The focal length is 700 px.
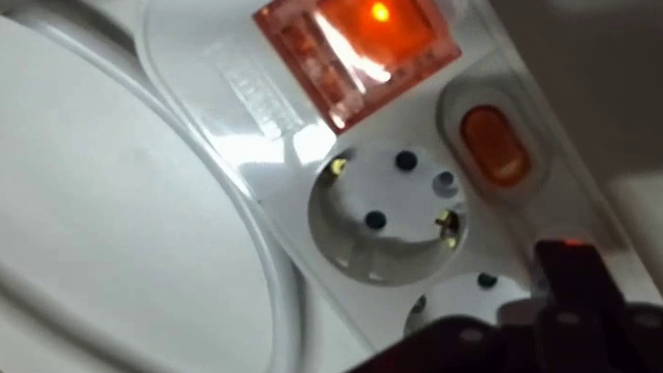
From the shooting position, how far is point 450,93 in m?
0.162

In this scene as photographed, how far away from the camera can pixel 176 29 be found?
0.536 ft

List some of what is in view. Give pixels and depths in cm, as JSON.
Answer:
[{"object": "small switch", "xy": [494, 145], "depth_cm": 16.4}]

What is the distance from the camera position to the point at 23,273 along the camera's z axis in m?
0.235

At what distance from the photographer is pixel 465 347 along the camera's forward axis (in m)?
0.113

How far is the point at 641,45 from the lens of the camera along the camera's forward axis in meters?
0.187

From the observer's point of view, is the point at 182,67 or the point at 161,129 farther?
the point at 161,129

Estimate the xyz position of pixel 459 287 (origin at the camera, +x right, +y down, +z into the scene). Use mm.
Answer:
(34, 27, 184)

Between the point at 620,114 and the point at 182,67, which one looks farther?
the point at 620,114

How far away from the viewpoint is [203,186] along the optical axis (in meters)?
0.218

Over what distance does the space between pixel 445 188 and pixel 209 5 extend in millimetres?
71

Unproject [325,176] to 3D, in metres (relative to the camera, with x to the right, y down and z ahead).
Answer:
(-0.001, -0.002, 0.177)

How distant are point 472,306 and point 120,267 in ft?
0.368

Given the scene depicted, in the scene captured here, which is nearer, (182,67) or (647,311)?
(647,311)

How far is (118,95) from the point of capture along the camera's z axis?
8.33 inches

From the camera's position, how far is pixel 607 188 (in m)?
0.202

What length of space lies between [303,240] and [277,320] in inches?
2.04

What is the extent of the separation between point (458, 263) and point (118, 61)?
10.7 cm
